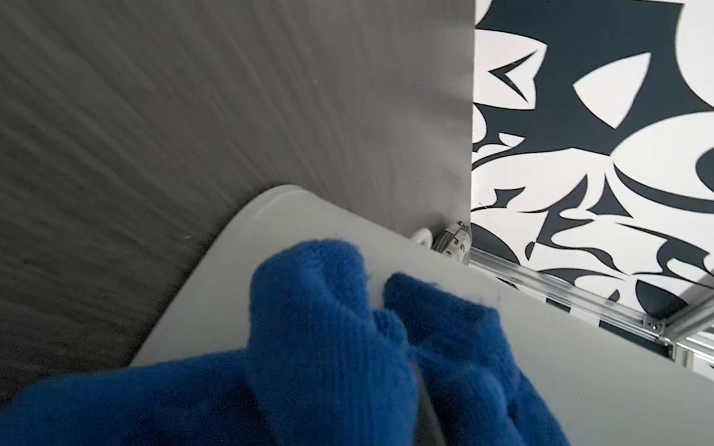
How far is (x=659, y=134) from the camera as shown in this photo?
458mm

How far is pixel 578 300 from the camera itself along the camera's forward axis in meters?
0.930

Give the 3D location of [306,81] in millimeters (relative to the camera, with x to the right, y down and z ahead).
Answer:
(-22, -59, 171)

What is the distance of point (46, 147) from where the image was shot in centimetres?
9.2

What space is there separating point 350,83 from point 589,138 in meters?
0.435

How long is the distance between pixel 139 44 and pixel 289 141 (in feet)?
0.263

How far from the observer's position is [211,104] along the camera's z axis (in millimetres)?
129

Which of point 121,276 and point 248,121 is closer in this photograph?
point 121,276

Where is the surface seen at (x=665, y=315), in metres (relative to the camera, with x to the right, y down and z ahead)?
(0.624, 0.169, 0.843)

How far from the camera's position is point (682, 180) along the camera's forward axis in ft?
1.658

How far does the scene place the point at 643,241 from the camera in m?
0.658

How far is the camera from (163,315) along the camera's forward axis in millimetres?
143

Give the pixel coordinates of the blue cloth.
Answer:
(331, 374)

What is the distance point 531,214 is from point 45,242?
2.466ft

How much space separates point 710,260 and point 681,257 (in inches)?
1.39

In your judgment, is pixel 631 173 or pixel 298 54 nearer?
pixel 298 54

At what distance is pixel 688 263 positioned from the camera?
65.5cm

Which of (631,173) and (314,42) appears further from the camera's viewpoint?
(631,173)
